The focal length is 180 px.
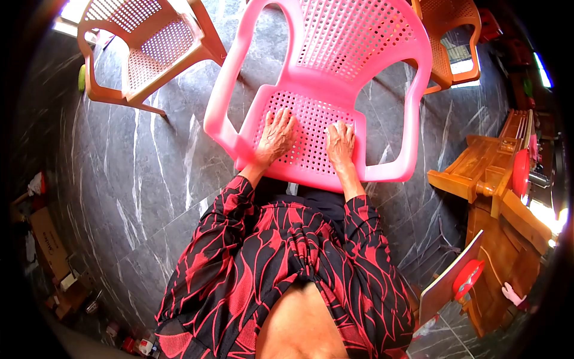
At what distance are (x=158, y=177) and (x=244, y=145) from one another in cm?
71.1

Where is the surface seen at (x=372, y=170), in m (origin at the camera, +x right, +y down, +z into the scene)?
(0.243, -0.027, 0.480)

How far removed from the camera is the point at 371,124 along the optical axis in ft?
2.877

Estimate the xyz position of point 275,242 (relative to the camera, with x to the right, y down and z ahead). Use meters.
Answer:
(-0.019, 0.105, 0.297)

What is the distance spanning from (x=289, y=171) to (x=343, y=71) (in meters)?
0.331

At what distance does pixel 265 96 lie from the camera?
490 mm

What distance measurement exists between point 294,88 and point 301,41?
0.547ft

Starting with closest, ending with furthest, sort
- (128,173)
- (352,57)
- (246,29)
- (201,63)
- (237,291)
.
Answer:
(237,291), (246,29), (352,57), (201,63), (128,173)

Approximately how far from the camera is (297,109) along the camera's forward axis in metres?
0.524

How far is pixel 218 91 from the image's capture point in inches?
11.31

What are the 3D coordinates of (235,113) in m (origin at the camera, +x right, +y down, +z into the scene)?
(-0.240, -0.315, 0.808)

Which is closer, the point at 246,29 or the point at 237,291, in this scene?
the point at 237,291

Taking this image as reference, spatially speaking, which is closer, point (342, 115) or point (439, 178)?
point (342, 115)

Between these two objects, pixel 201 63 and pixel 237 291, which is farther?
pixel 201 63

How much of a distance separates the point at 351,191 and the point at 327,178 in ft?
0.325

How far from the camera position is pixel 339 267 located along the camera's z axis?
0.887 ft

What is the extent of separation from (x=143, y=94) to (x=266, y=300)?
76.0 centimetres

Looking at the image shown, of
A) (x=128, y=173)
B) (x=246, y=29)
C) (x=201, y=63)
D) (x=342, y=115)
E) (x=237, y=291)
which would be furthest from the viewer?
(x=128, y=173)

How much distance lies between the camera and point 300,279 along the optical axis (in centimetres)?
22.8

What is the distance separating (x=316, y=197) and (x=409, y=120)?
0.340 m

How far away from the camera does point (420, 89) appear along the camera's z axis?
12.65 inches

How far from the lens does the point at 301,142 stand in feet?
1.716

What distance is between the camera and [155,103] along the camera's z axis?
757mm
